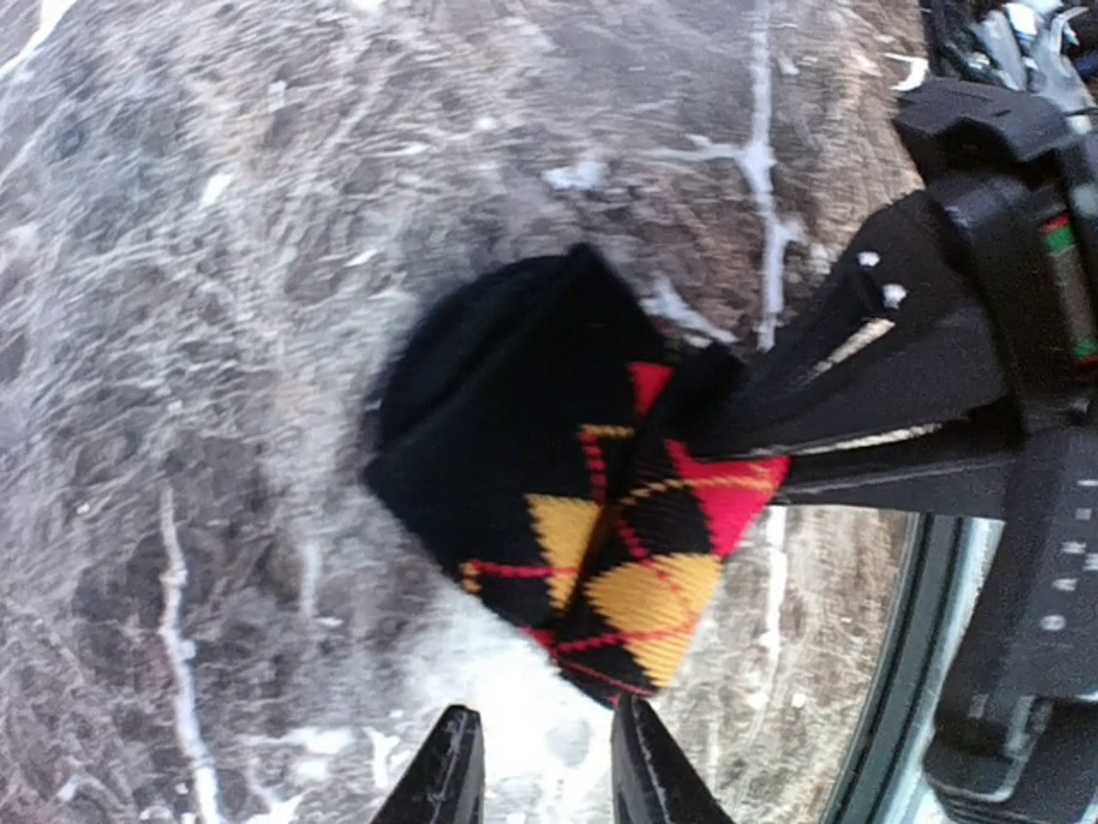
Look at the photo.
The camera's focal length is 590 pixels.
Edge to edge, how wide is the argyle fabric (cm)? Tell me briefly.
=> About 8.7 cm across.
